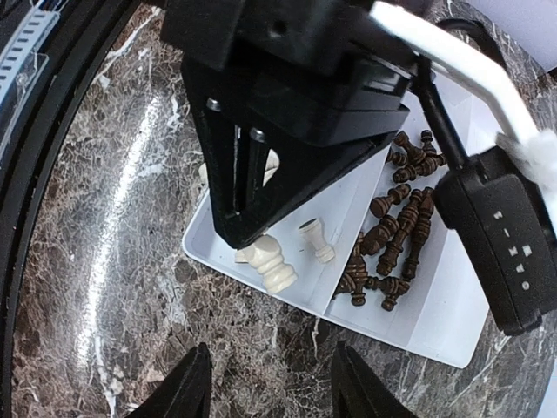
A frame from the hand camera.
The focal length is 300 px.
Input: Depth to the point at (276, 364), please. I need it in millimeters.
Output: Somewhere near 208 millimeters.
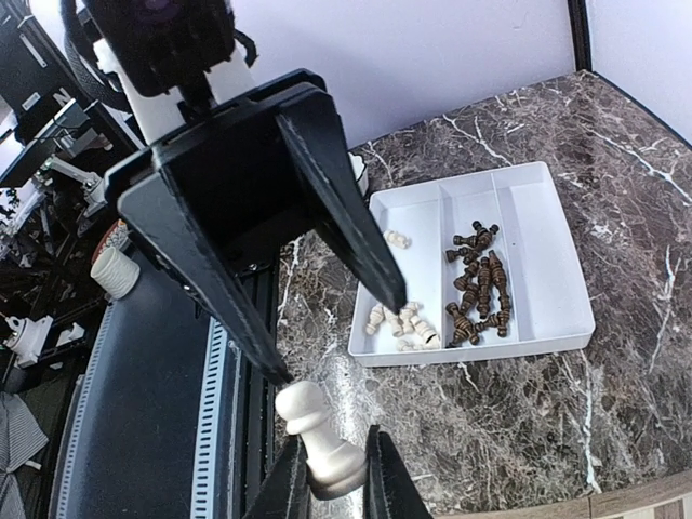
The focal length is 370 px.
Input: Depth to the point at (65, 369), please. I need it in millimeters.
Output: Somewhere near 723 millimeters.
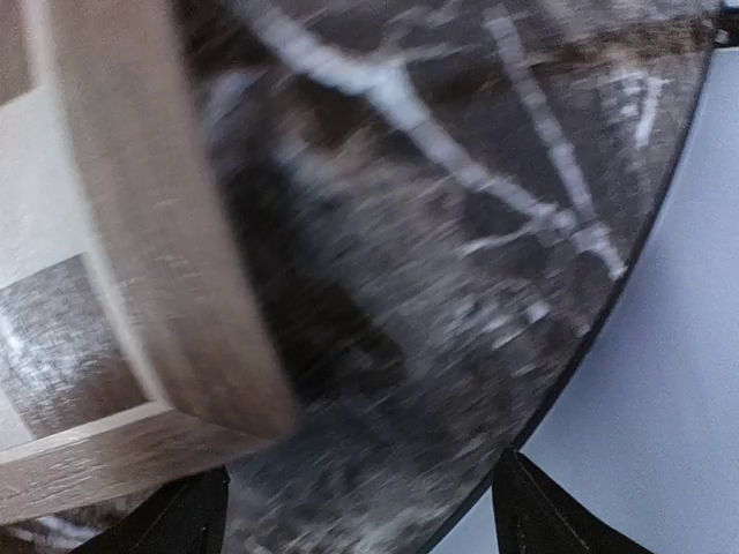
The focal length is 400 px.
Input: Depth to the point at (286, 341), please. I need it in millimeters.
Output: Somewhere near 101 millimeters.
